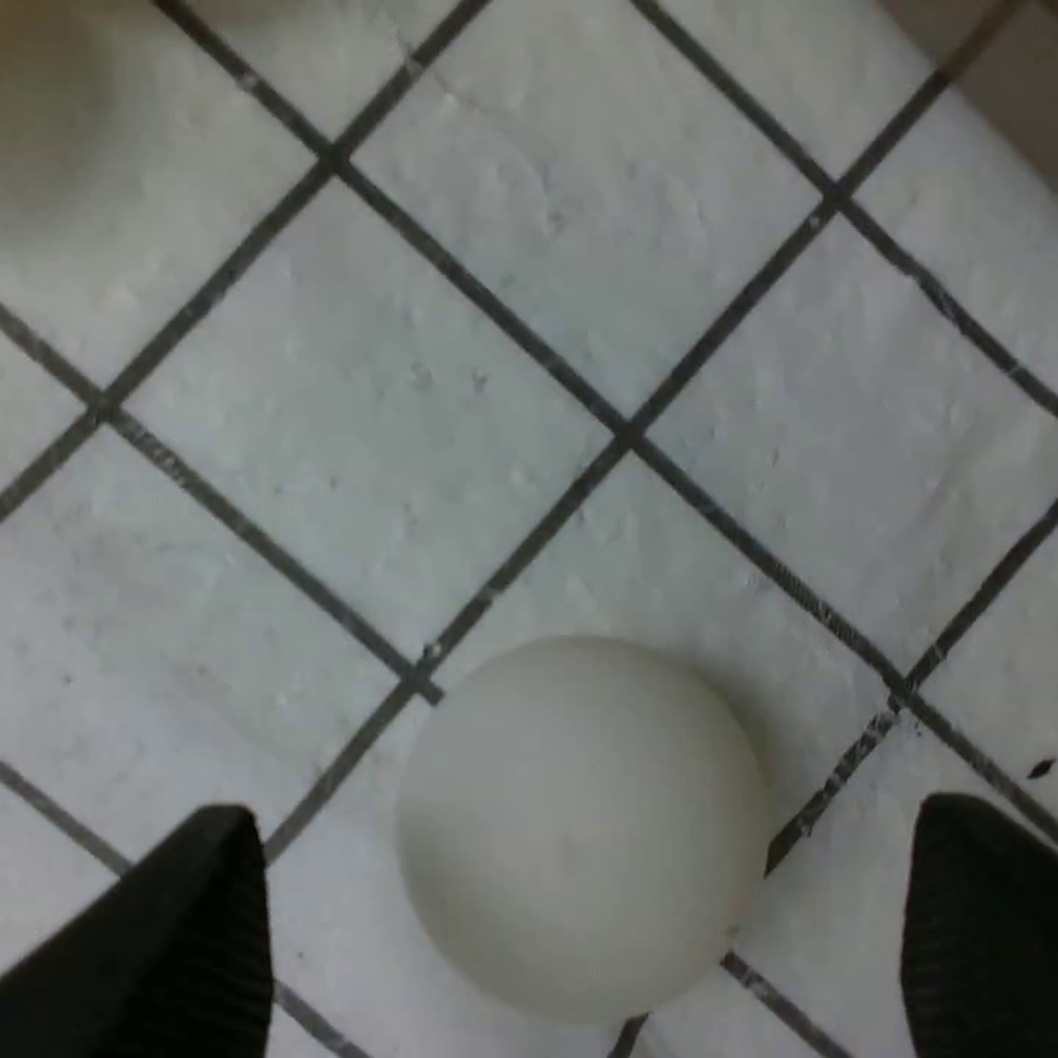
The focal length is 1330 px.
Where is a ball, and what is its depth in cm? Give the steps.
Location: (585, 825)
Edges: (502, 999), (659, 655)
Size in pixels = sqrt((659 - 502)^2 + (999 - 655)^2) = 378 px
Actual size: about 4.4 cm
Depth = focal length * actual size / size in pixels = 1330 * 4.4 / 378 = 15.5 cm
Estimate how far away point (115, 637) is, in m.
0.156
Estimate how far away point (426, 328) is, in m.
0.160
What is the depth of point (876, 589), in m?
0.168
